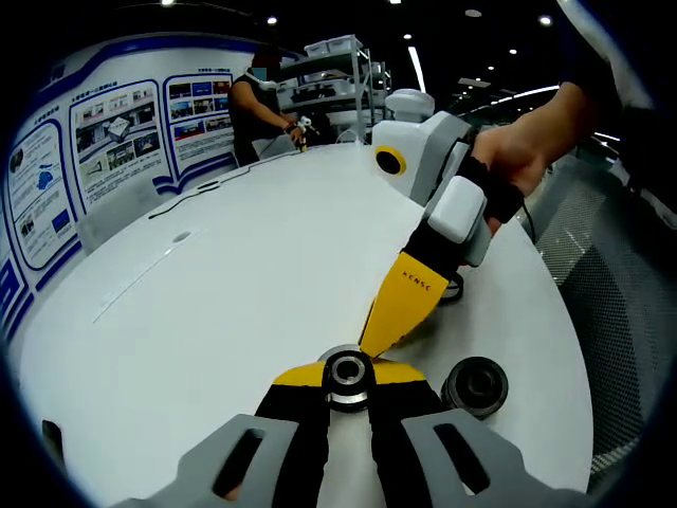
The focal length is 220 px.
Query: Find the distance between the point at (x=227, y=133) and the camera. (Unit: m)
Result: roughly 2.041 metres
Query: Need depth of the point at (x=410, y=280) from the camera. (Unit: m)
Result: roughly 0.108 metres
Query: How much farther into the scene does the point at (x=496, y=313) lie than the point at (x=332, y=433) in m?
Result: roughly 0.058 metres
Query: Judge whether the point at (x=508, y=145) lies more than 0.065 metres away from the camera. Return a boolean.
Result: true
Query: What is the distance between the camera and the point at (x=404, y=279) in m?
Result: roughly 0.109 metres
